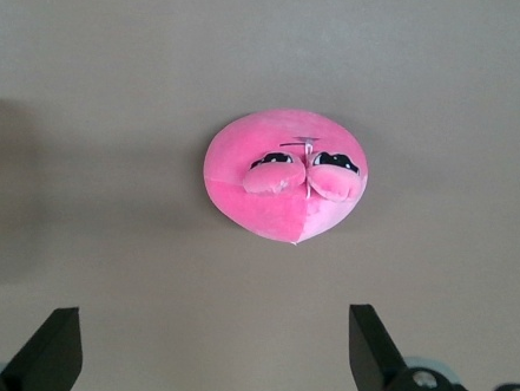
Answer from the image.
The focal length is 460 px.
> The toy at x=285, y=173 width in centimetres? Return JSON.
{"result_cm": 17.7}
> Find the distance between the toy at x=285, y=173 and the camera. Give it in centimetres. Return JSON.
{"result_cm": 41.6}
